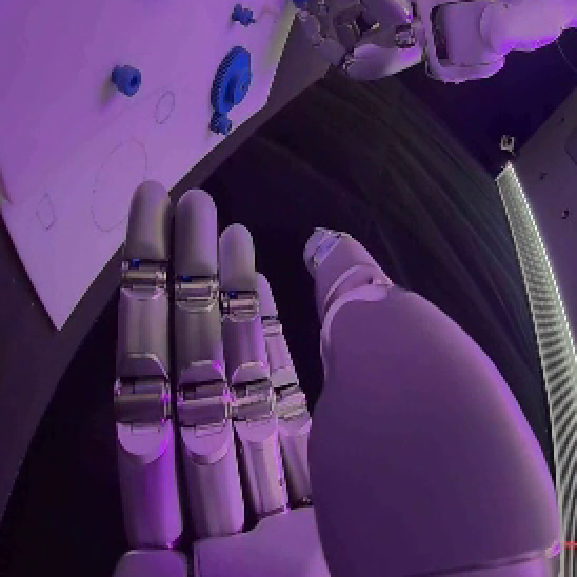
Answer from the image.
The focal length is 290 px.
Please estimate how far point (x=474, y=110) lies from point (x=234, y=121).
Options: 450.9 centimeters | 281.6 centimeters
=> 281.6 centimeters
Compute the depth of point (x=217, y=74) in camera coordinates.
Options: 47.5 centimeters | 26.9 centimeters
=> 26.9 centimeters
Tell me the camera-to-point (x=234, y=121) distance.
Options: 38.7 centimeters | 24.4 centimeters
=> 38.7 centimeters
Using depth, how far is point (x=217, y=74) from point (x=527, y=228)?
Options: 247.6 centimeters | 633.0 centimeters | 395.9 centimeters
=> 247.6 centimeters
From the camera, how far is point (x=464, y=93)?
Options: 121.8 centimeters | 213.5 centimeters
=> 213.5 centimeters
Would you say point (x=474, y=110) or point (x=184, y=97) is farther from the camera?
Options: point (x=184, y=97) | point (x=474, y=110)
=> point (x=474, y=110)
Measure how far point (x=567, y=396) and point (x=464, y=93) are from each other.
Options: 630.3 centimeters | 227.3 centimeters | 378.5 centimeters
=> 227.3 centimeters
